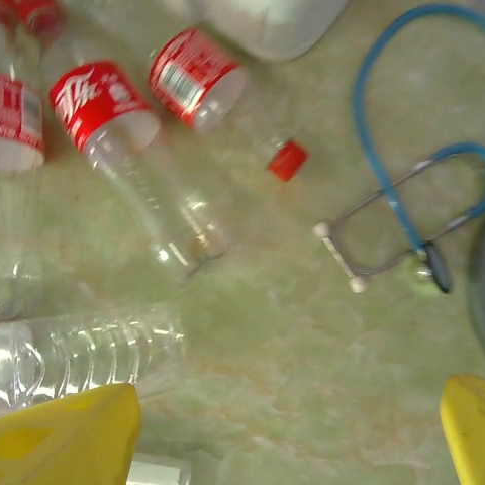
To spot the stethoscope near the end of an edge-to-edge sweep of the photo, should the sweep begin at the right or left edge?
left

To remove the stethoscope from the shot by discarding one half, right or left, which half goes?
right

